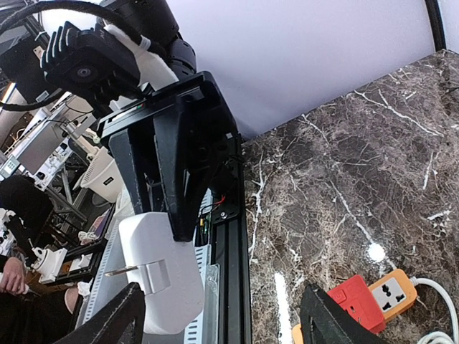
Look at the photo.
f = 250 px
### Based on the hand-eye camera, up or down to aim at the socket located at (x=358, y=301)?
down

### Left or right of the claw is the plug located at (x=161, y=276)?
left

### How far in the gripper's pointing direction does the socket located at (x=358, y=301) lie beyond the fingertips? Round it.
approximately 6 cm

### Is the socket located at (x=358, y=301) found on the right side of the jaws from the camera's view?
yes

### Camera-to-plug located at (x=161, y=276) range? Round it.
approximately 11 cm

